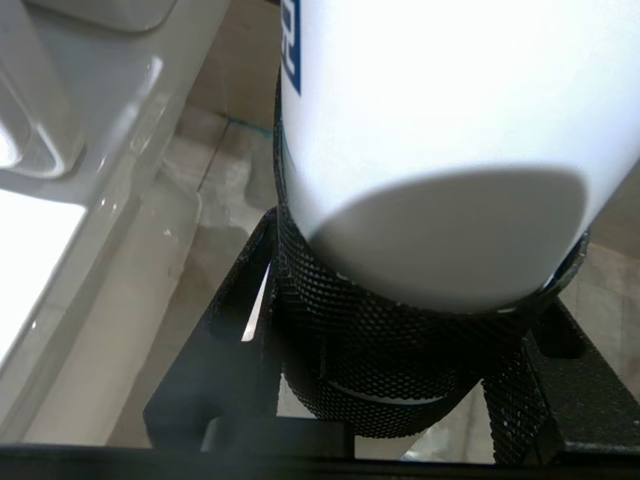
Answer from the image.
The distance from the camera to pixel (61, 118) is 6.8 in.
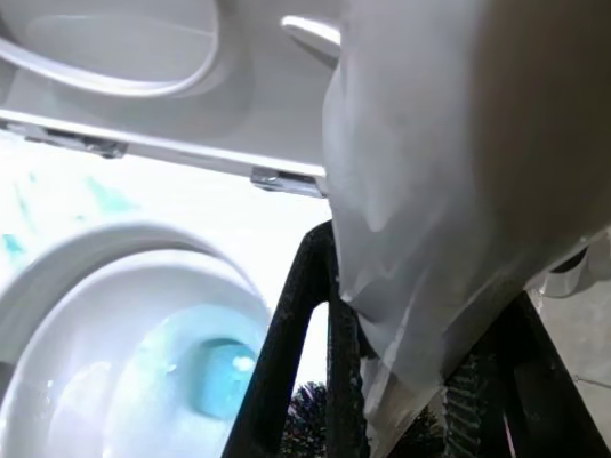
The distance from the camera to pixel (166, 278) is 25.9 in.
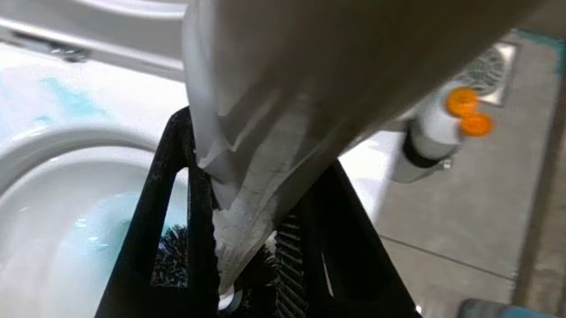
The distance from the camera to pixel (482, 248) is 34.3 in.
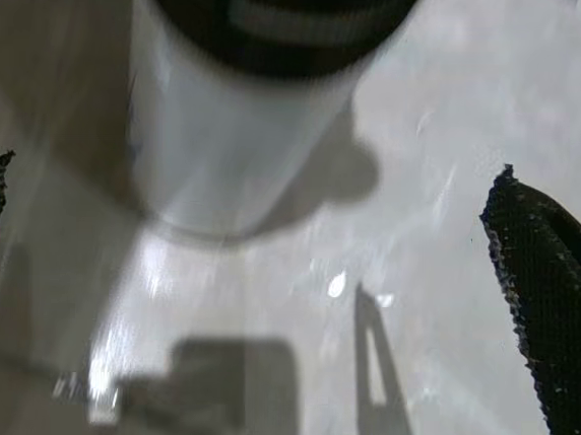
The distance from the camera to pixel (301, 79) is 5.0 in.
